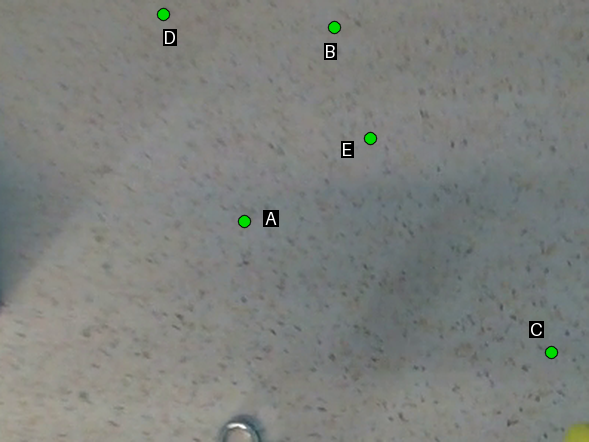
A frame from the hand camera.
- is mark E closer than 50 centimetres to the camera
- yep
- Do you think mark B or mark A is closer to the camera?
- mark A
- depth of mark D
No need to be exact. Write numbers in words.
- thirty-nine centimetres
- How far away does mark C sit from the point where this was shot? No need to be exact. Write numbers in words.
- twenty-seven centimetres
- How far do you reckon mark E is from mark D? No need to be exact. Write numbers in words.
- seventeen centimetres
